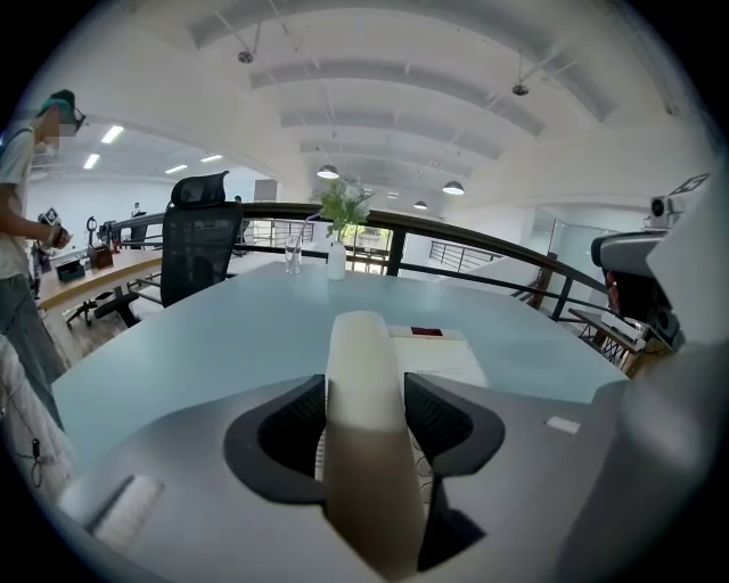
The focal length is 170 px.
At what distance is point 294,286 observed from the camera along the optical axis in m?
0.474

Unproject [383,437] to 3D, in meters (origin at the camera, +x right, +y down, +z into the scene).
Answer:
(0.013, 0.098, 0.090)

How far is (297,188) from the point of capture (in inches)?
199.39

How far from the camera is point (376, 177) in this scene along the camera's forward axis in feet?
16.860

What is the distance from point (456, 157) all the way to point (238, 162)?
5106mm

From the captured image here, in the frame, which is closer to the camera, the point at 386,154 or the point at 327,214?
the point at 327,214

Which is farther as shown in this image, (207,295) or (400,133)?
(400,133)

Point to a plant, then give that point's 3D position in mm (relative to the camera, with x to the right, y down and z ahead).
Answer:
[340,235], at (-77, -179, 551)

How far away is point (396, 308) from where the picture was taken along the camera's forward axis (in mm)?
427

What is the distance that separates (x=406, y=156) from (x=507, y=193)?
280.7 centimetres

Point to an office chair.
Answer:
(196, 239)

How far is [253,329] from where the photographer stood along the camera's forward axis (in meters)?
0.264

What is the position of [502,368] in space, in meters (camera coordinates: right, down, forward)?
(0.245, 0.140, 0.234)

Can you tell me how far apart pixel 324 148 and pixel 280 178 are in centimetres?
154.6

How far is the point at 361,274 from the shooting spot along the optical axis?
68.4 centimetres

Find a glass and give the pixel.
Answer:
[294,253]

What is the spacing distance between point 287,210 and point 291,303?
57.3 centimetres

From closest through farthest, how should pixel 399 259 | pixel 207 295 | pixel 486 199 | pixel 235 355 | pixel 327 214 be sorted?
pixel 235 355 → pixel 207 295 → pixel 327 214 → pixel 399 259 → pixel 486 199

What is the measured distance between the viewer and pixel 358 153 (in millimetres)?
4184

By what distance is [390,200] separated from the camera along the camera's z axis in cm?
570.5

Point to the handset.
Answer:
(362,423)
